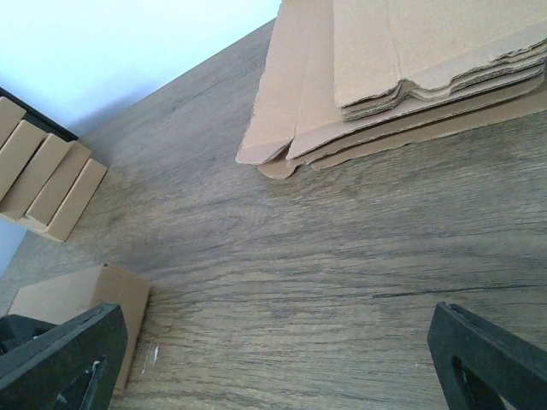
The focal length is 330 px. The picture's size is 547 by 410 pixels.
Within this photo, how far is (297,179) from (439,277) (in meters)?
0.137

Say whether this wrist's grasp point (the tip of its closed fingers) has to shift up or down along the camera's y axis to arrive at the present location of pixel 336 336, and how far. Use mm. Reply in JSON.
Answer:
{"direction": "down", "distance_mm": 43}

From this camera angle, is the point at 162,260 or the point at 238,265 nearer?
the point at 238,265

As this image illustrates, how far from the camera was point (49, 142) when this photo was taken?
48.1 centimetres

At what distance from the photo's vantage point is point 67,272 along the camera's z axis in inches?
17.75

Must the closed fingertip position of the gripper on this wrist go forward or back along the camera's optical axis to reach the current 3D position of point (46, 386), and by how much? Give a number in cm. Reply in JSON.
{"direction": "back", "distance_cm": 3.1}

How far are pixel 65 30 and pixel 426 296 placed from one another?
66.9cm

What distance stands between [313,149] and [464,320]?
0.576 feet

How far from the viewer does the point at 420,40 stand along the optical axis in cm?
24.2

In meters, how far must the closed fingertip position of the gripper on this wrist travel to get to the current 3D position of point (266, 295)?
0.148

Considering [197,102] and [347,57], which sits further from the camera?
[197,102]

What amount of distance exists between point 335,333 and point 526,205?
124 mm

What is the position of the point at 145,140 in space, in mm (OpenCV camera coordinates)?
(-197, -101, 520)

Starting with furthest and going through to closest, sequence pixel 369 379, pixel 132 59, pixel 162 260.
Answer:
1. pixel 132 59
2. pixel 162 260
3. pixel 369 379

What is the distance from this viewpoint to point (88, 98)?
0.693 meters

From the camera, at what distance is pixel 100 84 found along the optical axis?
656 mm

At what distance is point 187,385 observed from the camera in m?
0.241

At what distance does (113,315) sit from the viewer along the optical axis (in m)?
0.089

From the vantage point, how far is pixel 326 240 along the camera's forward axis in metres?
0.233

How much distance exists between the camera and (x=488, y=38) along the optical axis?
21.0 cm

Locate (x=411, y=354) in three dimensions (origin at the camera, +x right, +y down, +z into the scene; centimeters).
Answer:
(7.1, 7.6, 16.9)

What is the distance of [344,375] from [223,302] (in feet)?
0.366

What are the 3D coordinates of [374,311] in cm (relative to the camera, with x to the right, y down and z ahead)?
(5.9, 6.1, 19.0)

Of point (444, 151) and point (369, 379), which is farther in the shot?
point (444, 151)

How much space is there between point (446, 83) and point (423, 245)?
0.306ft

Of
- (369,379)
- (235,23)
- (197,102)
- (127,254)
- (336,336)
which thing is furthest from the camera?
(235,23)

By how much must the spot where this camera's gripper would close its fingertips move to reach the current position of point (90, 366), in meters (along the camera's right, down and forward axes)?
(-0.045, 0.004, -0.016)
